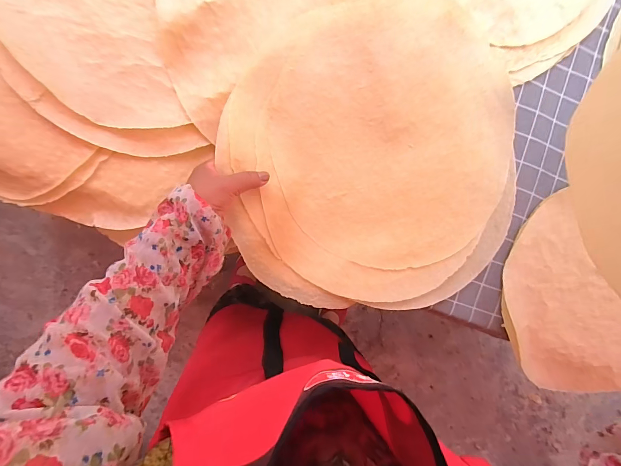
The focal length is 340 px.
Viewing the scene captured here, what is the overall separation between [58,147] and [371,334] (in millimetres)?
1120

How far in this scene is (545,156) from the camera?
523mm

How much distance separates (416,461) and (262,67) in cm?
42.9

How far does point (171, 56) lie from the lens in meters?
0.421

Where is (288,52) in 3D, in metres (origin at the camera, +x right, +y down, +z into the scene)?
(-0.027, -0.227, 0.424)

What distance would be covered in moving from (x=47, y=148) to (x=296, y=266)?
1.143 feet

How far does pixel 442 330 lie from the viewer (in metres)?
1.287

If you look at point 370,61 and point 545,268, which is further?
point 545,268

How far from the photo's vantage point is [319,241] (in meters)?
0.475

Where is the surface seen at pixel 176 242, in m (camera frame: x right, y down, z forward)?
(-0.135, 0.009, 0.336)

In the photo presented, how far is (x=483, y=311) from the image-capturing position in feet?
1.730

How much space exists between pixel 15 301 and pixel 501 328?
4.429 ft

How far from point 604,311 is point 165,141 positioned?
0.725m

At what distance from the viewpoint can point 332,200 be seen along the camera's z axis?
481 millimetres

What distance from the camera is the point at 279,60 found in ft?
1.392

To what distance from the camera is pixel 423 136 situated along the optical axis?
0.491 m

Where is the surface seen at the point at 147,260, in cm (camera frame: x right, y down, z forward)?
(-15.6, 2.6, 32.0)

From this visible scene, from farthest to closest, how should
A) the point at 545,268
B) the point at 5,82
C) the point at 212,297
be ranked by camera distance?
1. the point at 212,297
2. the point at 545,268
3. the point at 5,82

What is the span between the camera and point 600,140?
415mm

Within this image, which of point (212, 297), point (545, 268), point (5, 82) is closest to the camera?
point (5, 82)

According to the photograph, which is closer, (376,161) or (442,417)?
(376,161)

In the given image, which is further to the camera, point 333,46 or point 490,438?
point 490,438

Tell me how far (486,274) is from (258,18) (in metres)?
0.487
